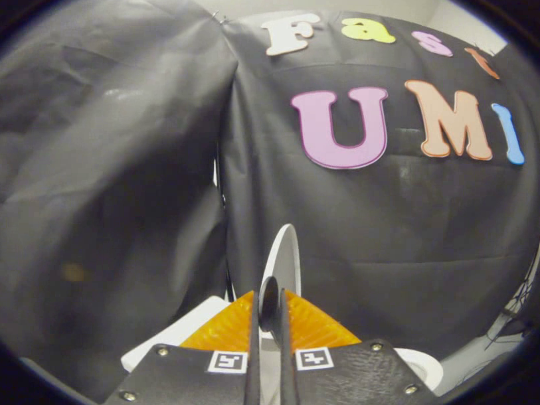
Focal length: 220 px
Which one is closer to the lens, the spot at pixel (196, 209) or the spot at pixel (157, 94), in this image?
the spot at pixel (157, 94)
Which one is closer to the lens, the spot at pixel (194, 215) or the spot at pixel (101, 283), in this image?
the spot at pixel (101, 283)
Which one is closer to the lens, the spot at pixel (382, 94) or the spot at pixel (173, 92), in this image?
the spot at pixel (173, 92)
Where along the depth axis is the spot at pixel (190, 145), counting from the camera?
~53.4 centimetres
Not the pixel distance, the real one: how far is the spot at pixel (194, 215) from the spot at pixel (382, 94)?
~76.5 centimetres
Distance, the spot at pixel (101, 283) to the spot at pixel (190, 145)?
~43.4 centimetres
